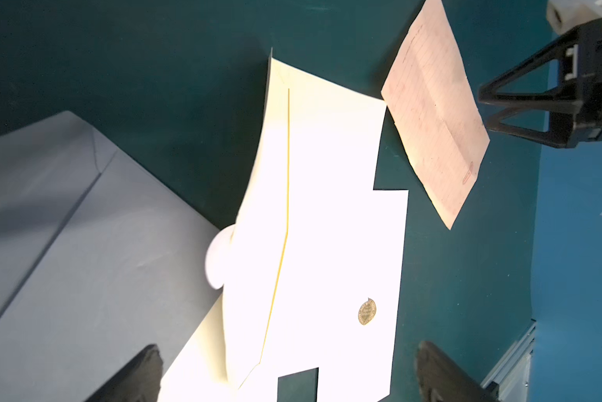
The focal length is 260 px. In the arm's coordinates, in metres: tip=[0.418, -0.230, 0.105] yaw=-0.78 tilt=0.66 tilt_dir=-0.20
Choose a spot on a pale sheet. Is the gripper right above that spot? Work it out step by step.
Pale sheet: at (427, 93)
Where the gripper would land: (214, 266)
Error right in the picture ≈ 0.223 m
Error up in the picture ≈ 0.127 m
Picture right, in the arm's axes = (cos(yaw), sin(yaw)) = (cos(-0.78), sin(-0.78)) = (0.711, -0.703)
Picture up, in the arm's axes = (-sin(yaw), cos(yaw)) = (0.703, 0.711)
Move = error right × picture right + error up × picture up = 0.223 × (0.711, -0.703) + 0.127 × (0.703, 0.711) = (0.248, -0.066) m
Target = tip + move = (0.418, -0.230) + (0.248, -0.066) = (0.666, -0.296) m
Length of the move = √(0.248² + (-0.066)²) = 0.257 m
Lined up (within 0.02 m)? 0.257 ≥ 0.02, so no
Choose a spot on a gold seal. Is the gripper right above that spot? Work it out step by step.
Gold seal: at (367, 311)
Where the gripper would land: (214, 266)
Error right in the picture ≈ 0.149 m
Error up in the picture ≈ -0.074 m
Picture right, in the arm's axes = (cos(yaw), sin(yaw)) = (cos(-0.78), sin(-0.78)) = (0.711, -0.703)
Picture up, in the arm's axes = (-sin(yaw), cos(yaw)) = (0.703, 0.711)
Move = error right × picture right + error up × picture up = 0.149 × (0.711, -0.703) + (-0.074) × (0.703, 0.711) = (0.054, -0.157) m
Target = tip + move = (0.418, -0.230) + (0.054, -0.157) = (0.472, -0.387) m
Length of the move = √(0.054² + (-0.157)²) = 0.166 m
Lined up (within 0.02 m)? 0.166 ≥ 0.02, so no
